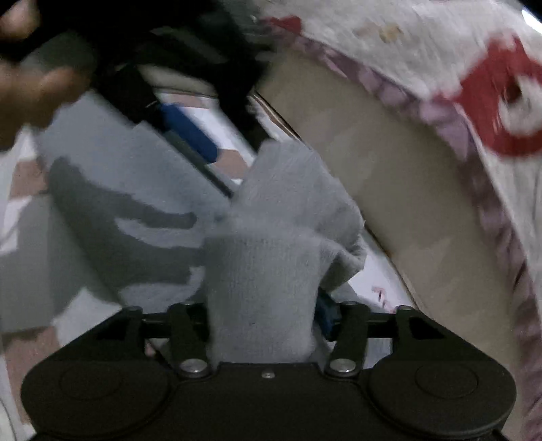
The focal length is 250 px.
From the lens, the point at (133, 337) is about 70 millimeters away.
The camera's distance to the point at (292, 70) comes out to 512 millimeters.
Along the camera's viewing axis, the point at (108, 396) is 42 millimeters out.
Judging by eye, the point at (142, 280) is 173 millimeters from the camera.
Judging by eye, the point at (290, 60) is 507 millimeters from the camera.
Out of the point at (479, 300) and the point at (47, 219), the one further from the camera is the point at (479, 300).
